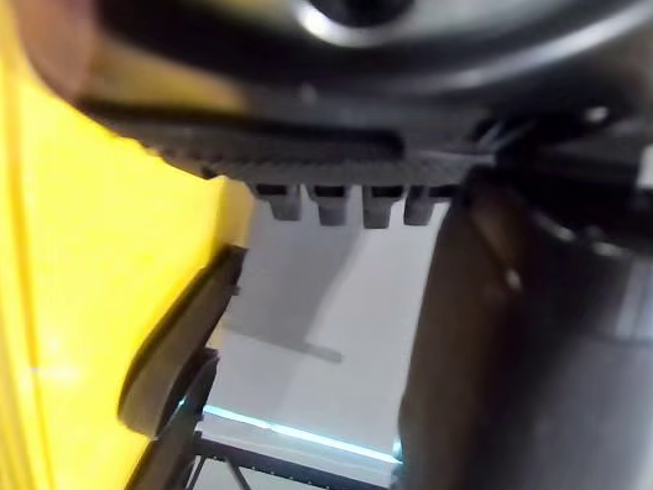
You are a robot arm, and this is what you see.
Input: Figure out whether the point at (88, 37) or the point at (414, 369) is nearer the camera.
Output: point at (88, 37)
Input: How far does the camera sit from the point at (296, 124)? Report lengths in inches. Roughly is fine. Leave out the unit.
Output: 2
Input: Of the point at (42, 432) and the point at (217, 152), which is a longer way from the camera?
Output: point at (42, 432)
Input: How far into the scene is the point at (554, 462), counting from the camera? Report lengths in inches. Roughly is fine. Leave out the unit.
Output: 2
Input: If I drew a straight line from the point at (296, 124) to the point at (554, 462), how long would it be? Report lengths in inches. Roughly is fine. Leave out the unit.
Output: 2
